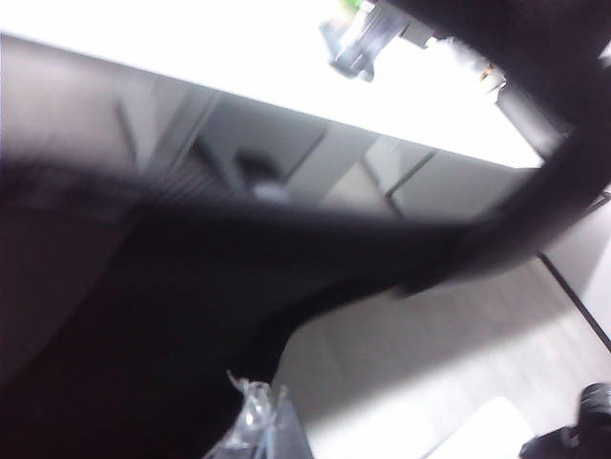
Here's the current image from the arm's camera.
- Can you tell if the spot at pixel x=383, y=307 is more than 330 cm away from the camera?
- no
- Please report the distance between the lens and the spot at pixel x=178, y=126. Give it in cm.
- 154.5 cm
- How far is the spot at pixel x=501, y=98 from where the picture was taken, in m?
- 2.213 m
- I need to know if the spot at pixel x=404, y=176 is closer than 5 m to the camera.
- yes
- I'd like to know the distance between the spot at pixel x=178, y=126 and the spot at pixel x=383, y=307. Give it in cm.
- 146.3 cm
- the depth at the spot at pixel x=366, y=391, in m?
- 1.952 m
